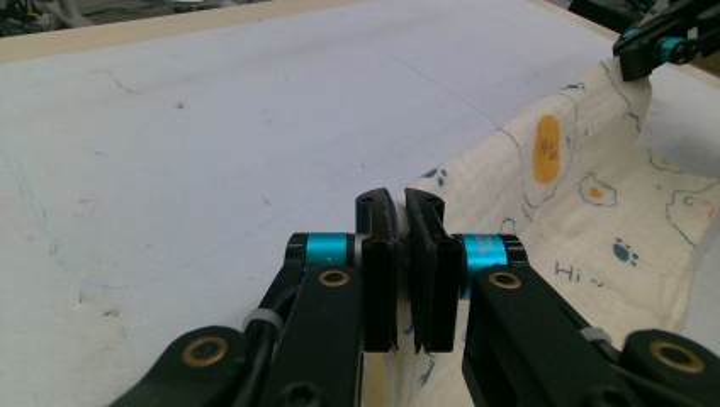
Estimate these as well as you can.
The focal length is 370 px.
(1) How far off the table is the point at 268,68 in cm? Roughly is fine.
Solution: Relative to the table, the height of the point at 268,68 is 0 cm.
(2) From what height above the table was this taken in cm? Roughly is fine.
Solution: The camera is 15 cm above the table.
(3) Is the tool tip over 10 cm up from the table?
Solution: No.
